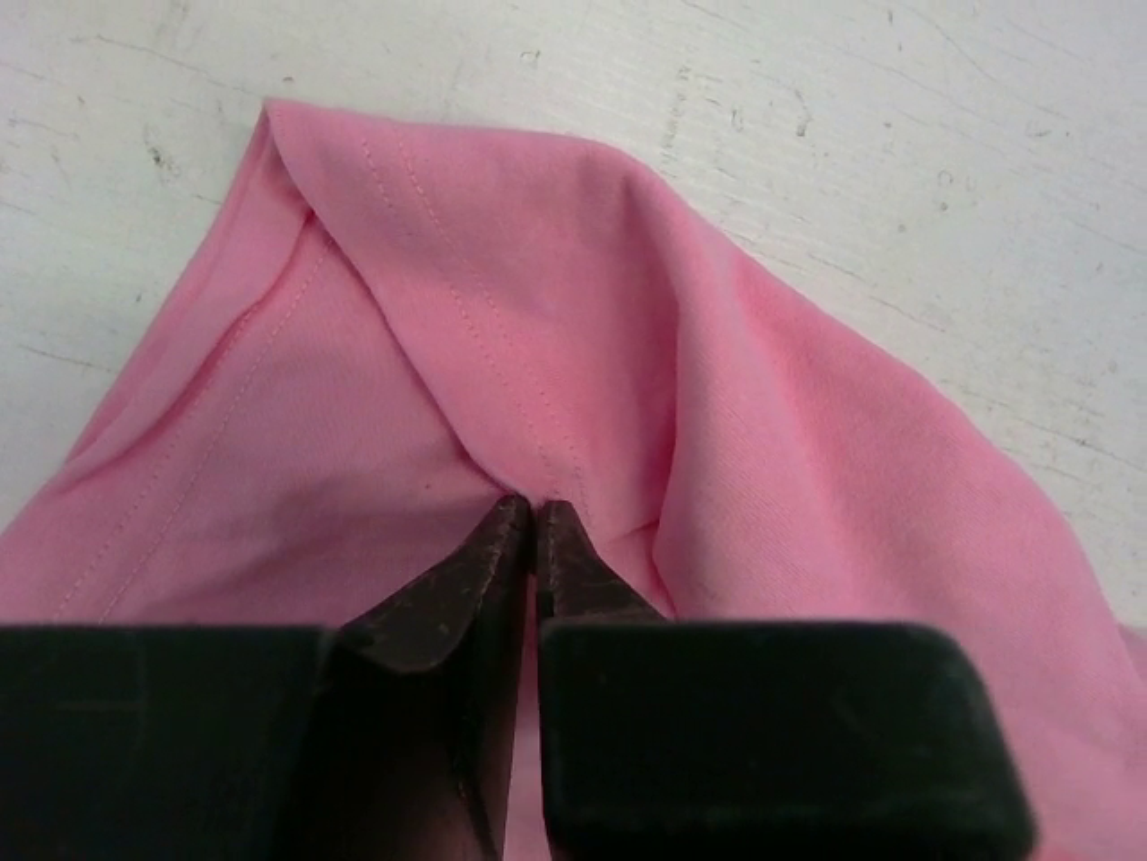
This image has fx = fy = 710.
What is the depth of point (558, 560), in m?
0.106
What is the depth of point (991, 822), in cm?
3.1
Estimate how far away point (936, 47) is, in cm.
18.1
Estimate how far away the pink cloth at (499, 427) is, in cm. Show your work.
Physical size ≈ 20.2 cm
Edge pixels: (141, 345), (1086, 562)
Size in the image = √((1086 - 141)² + (562 - 345)²) = 970 px
Depth = focal length · physical size / size in the image = 710 · 20.2 / 970 = 14.8 cm
